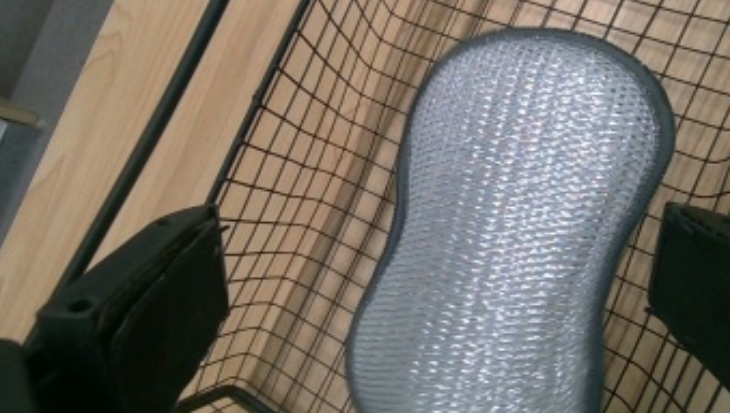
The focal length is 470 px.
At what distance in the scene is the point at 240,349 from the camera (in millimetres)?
250

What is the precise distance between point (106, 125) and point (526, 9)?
0.247 metres

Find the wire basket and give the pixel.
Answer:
(285,153)

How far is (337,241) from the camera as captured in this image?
233 millimetres

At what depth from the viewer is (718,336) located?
0.252ft

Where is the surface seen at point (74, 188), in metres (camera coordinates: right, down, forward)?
(-0.176, -0.011, 0.290)

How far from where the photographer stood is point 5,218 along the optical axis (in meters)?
1.150

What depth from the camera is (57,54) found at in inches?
44.50

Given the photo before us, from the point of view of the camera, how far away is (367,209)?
0.228m

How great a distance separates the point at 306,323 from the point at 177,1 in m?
0.196

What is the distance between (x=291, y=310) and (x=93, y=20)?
3.763 ft

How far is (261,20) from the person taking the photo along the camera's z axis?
25.5 cm

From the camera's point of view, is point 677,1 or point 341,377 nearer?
point 677,1

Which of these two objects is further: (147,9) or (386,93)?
(147,9)

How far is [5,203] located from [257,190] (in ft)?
3.916

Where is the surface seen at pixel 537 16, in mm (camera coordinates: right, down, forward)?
(77, -86, 204)

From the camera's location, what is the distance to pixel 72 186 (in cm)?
29.0

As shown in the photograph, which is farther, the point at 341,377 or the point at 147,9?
the point at 147,9
